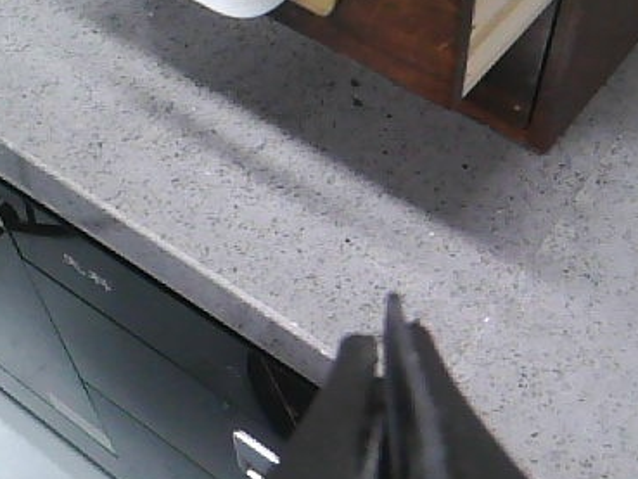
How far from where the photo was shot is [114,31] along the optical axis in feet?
1.812

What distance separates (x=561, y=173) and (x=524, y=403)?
143 millimetres

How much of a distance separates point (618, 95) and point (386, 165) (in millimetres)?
154

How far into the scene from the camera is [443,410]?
3.57 inches

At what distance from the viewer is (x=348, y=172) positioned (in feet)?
1.570

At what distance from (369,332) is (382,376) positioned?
1.045 ft

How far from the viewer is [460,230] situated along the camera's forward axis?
1.484ft

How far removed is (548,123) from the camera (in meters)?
0.460

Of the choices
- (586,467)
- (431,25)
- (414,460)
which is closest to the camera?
(414,460)

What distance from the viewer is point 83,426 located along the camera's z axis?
41.79 inches

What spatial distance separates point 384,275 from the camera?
17.22 inches

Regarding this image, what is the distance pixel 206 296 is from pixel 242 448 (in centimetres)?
25.3

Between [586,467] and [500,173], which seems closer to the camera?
[586,467]

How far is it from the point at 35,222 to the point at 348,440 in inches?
21.80

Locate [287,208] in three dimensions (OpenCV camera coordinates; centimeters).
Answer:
(-1.7, -1.7, 46.5)

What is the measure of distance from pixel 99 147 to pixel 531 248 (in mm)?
248

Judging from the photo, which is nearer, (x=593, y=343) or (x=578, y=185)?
(x=593, y=343)

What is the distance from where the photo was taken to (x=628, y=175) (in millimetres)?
471

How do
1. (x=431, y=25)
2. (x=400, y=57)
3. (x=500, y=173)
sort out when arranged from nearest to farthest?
(x=431, y=25), (x=400, y=57), (x=500, y=173)

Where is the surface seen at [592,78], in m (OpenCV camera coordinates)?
(0.158, -0.093, 0.479)

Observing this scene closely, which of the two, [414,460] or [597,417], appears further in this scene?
[597,417]

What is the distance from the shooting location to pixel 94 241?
0.554 metres

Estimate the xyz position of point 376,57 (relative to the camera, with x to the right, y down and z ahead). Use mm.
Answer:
(24, -76, 353)
